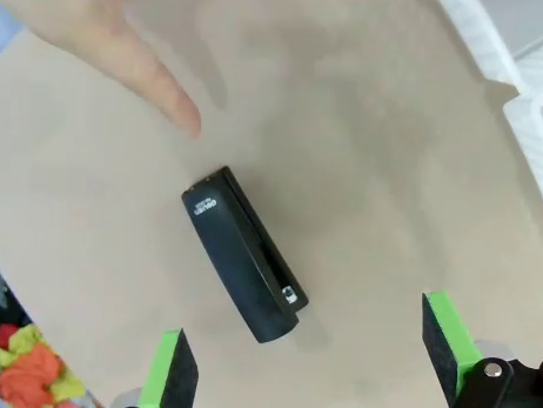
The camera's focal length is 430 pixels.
Please tell me how long the stapler is. Roughly is fine.
Answer: 11 centimetres.
